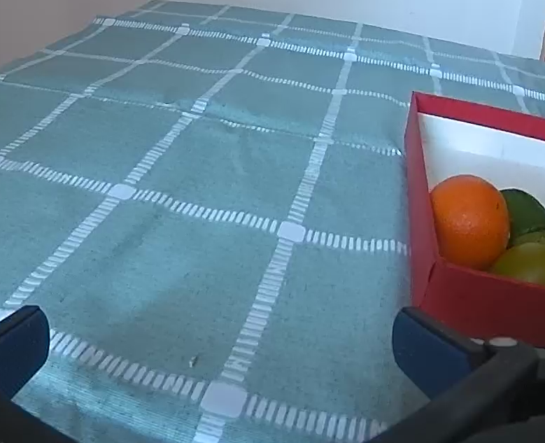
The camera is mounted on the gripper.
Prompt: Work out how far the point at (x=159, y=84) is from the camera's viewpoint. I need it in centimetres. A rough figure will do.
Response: 39 cm or so.

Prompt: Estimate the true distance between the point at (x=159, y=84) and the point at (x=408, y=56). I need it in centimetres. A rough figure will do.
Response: My estimate is 29 cm.

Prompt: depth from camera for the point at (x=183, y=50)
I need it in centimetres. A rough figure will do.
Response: Maybe 48 cm.

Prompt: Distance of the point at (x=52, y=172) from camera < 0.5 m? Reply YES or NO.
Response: YES.

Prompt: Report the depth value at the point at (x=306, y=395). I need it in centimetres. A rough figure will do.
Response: Somewhere near 17 cm.

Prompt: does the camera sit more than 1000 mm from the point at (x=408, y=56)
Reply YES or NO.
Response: NO.

